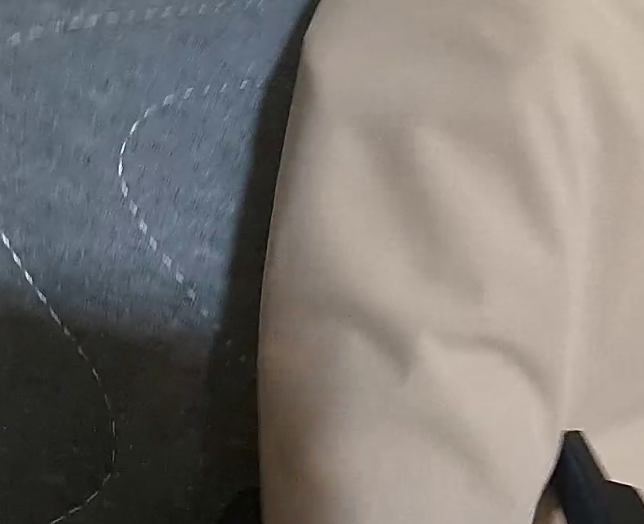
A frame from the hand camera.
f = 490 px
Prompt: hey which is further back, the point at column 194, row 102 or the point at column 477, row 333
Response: the point at column 194, row 102

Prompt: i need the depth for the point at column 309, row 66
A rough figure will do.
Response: 116 mm

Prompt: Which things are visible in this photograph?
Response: Beige item, grey patterned surface, black object

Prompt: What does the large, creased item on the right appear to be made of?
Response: Fabric

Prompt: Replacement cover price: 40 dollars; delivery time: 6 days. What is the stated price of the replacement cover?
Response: 40 dollars

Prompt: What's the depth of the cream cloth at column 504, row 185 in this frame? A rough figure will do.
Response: 96 mm

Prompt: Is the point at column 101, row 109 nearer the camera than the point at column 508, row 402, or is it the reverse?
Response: the point at column 508, row 402

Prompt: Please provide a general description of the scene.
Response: A smooth beige item with soft creases fills the right side of the view, beside a dark grey surface marked with curved, dashed pale lines. A shadow falls across the lower left, and part of a black object is visible at the lower right edge.

